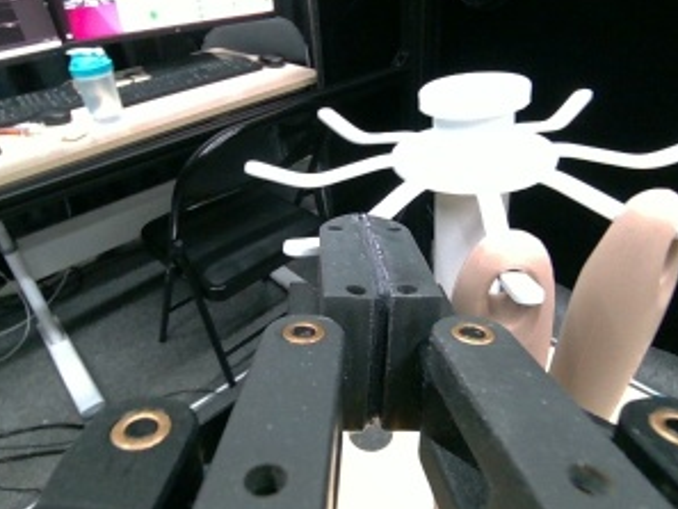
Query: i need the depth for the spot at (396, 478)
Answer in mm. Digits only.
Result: 497
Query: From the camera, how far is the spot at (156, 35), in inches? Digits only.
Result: 56.0
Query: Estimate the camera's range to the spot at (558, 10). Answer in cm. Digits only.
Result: 114.0
